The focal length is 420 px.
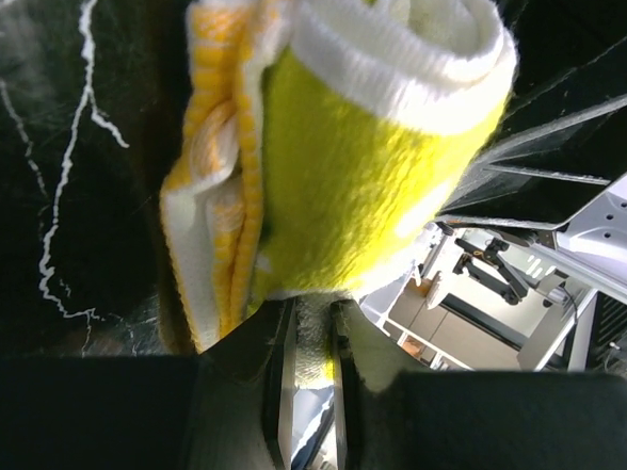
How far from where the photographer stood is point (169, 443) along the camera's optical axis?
32 millimetres

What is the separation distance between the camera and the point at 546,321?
1091mm

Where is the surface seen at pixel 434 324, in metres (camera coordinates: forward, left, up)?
(4.407, -1.290, -0.954)

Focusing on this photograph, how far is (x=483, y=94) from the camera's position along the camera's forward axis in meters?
0.076

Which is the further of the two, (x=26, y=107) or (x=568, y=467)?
(x=26, y=107)

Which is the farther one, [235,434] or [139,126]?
[139,126]

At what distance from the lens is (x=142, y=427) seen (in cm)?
3.1

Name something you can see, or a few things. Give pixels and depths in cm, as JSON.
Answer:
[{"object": "roll", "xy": [371, 157], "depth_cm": 8.0}]

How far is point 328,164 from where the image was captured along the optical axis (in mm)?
83

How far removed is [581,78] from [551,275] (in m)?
1.098

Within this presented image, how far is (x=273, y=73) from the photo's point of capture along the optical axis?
0.077 meters

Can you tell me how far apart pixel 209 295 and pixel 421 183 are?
6.6cm

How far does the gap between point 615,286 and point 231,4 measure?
2.992 ft

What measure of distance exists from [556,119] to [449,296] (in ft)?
16.188

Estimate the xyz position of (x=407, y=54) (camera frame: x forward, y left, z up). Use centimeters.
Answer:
(7.0, -1.6, 3.1)

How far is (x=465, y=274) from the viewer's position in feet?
5.177

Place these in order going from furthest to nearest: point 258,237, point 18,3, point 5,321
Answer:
1. point 258,237
2. point 5,321
3. point 18,3

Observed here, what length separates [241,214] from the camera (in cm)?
9.8
